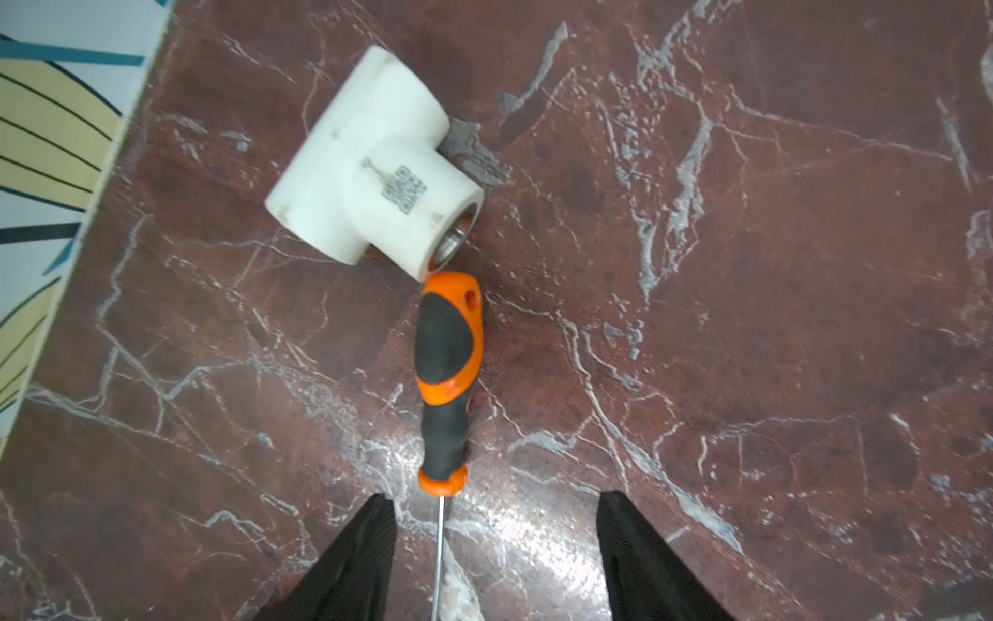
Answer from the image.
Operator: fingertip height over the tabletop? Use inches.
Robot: The tool tip's height over the tabletop is 2.1 inches.
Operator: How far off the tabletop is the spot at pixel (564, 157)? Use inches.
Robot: Measured up from the tabletop, the spot at pixel (564, 157) is at 0.0 inches.
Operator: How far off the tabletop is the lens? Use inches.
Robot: The lens's height over the tabletop is 5.7 inches.
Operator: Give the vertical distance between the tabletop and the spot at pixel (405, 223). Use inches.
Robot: Measured up from the tabletop, the spot at pixel (405, 223) is at 1.5 inches.
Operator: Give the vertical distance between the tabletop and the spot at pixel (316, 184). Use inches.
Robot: The spot at pixel (316, 184) is 1.5 inches above the tabletop.
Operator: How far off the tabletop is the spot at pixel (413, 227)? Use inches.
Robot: Measured up from the tabletop, the spot at pixel (413, 227) is at 1.4 inches.
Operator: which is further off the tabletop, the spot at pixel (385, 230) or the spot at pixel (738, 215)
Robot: The one that's higher is the spot at pixel (385, 230).
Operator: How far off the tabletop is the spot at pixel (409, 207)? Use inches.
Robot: The spot at pixel (409, 207) is 1.5 inches above the tabletop.
